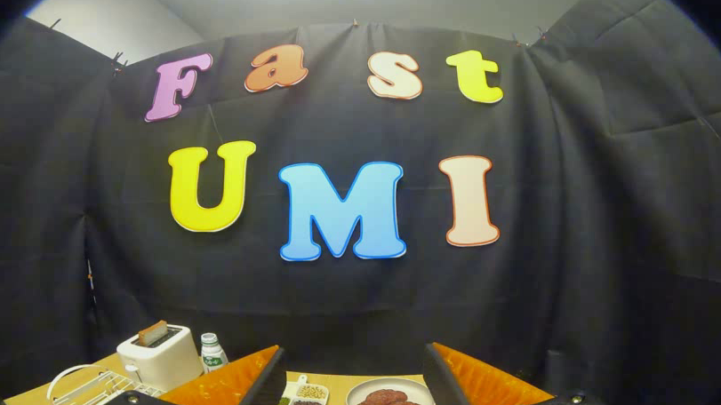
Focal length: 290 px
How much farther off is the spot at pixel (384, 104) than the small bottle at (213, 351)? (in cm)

around 38.5 cm

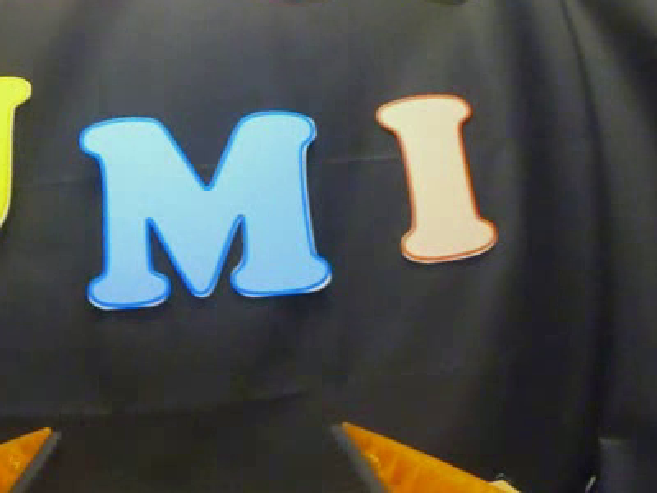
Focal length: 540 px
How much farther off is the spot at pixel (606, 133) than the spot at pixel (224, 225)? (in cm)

around 12.0 cm

